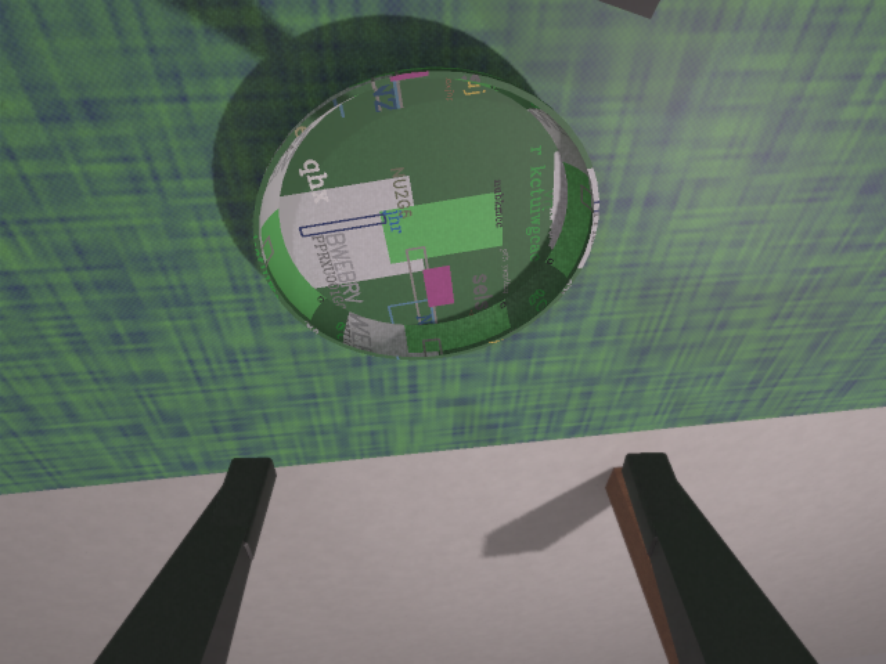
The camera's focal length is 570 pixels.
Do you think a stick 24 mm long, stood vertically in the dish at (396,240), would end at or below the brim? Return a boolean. False
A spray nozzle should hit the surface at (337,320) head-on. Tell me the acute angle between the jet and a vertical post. 65°.
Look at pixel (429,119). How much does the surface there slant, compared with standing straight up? 90°.
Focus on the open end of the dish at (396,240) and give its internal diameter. 110 mm.
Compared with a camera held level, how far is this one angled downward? 44°.
